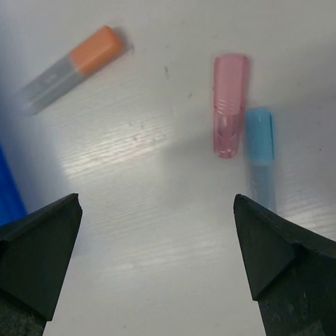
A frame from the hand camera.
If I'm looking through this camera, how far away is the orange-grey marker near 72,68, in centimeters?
24.7 cm

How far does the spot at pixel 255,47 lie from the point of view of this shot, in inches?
8.9 in

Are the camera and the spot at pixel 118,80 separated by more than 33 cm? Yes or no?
No

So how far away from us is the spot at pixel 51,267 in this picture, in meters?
0.113 m

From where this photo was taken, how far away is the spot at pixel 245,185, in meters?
0.248 m

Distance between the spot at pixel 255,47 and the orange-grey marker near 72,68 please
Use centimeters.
16.1 cm

